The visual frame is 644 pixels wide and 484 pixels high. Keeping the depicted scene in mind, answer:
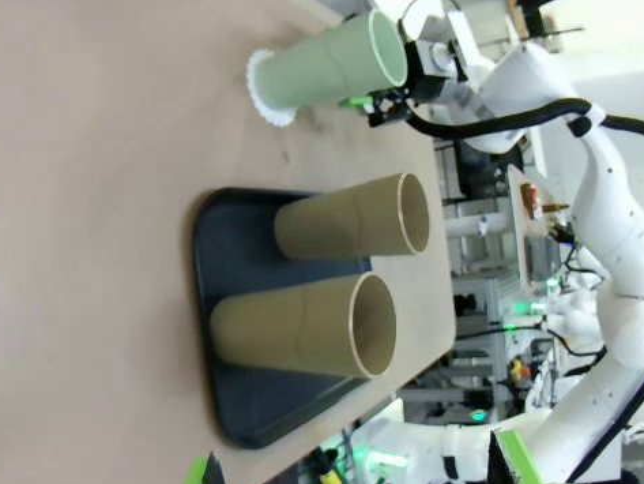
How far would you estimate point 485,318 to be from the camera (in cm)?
236.5

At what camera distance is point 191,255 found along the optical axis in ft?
1.465

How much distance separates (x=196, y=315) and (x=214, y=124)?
7.60 inches

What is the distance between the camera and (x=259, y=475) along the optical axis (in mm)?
479

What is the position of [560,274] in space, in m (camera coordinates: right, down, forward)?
(1.193, 0.154, 2.287)

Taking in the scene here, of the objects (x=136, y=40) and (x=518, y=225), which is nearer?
(x=136, y=40)

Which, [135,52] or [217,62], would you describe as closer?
[135,52]

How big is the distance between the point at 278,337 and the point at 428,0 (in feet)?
3.917

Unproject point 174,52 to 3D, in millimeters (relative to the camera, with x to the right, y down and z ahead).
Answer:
(-144, -187, 450)

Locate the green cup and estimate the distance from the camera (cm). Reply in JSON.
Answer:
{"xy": [331, 63], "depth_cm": 49.6}

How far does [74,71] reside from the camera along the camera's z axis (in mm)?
351

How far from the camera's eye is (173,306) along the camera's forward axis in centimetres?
42.1

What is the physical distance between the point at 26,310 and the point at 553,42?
4.499m

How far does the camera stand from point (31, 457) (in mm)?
282

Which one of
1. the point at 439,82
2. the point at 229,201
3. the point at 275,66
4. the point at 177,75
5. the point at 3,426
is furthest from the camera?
the point at 439,82

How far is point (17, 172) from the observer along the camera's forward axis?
305mm

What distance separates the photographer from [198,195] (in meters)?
0.462

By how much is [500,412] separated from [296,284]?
204.7 centimetres
